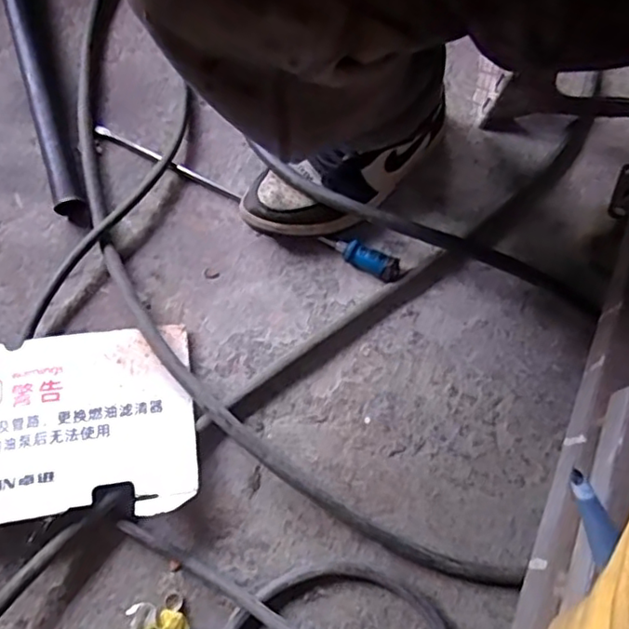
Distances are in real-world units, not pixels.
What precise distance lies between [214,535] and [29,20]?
0.653 metres

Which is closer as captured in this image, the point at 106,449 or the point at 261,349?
the point at 106,449

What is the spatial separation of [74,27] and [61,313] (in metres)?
0.379

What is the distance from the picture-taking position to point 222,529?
0.602 metres

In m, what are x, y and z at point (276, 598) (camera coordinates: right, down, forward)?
(-0.036, 0.271, 0.577)

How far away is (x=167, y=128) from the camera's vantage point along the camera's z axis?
2.417 ft

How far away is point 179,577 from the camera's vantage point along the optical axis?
0.590 metres

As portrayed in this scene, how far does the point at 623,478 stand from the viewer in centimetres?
41.8

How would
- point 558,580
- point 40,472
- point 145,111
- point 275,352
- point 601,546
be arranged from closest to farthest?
point 601,546
point 558,580
point 40,472
point 275,352
point 145,111

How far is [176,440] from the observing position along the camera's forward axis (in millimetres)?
604

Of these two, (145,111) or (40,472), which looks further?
(145,111)

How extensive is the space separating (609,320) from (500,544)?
0.253 m

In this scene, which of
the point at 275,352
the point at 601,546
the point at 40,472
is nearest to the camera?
the point at 601,546

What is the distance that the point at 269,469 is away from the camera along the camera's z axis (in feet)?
2.035

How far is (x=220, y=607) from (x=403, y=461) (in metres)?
0.228

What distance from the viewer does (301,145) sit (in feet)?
1.312

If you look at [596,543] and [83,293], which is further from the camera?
[83,293]

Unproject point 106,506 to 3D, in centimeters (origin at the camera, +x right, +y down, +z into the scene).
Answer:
(-19.8, 18.3, 57.7)

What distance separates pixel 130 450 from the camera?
0.595 meters

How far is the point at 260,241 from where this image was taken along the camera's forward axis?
0.696 metres

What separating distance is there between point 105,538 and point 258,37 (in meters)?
0.495

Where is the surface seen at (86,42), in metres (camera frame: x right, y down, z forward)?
(-0.282, -0.338, 0.751)

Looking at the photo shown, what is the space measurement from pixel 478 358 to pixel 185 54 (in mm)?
452
